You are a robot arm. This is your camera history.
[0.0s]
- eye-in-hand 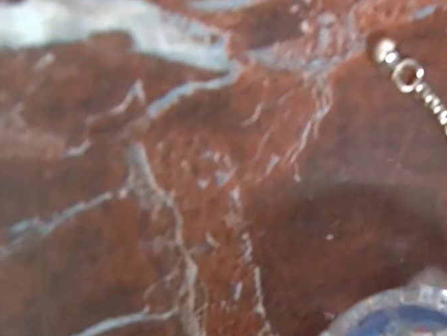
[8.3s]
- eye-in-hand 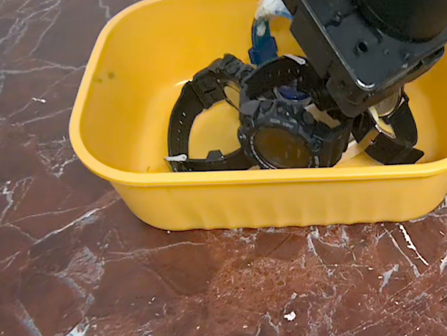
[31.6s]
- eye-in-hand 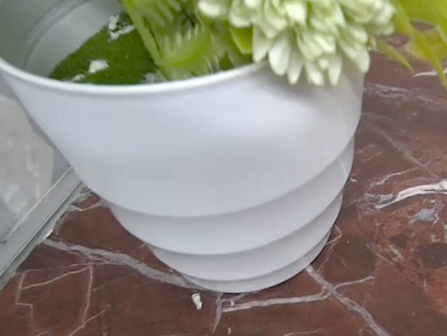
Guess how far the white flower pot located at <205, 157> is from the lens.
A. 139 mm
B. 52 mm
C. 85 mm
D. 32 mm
A
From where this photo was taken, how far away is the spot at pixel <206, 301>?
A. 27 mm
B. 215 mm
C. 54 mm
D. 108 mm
B
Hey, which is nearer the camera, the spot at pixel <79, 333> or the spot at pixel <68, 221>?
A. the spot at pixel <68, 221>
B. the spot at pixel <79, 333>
B
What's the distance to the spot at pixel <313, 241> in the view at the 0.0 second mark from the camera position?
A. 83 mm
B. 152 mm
A
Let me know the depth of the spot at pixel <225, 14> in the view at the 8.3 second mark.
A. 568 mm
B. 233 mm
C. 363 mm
C
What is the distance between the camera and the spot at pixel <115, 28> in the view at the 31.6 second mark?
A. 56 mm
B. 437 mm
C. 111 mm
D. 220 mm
D
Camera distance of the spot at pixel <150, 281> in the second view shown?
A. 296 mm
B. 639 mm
A
